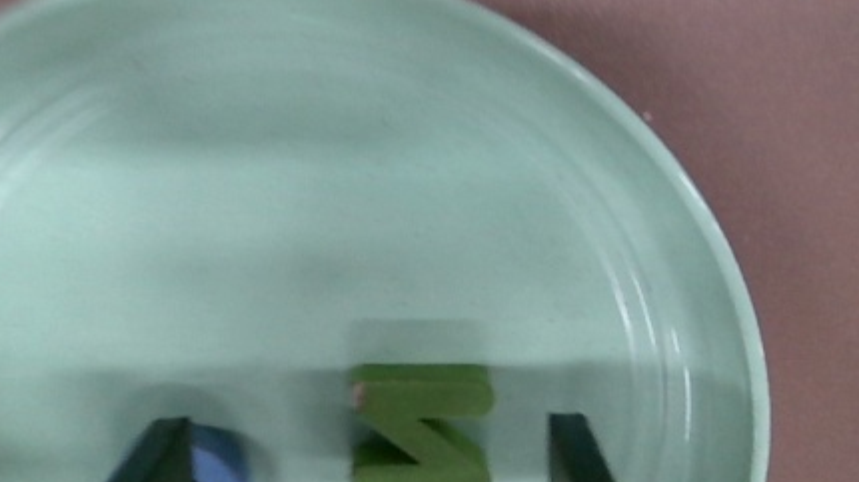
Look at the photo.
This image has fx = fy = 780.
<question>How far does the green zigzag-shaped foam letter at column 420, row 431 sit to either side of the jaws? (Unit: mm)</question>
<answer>right 11 millimeters</answer>
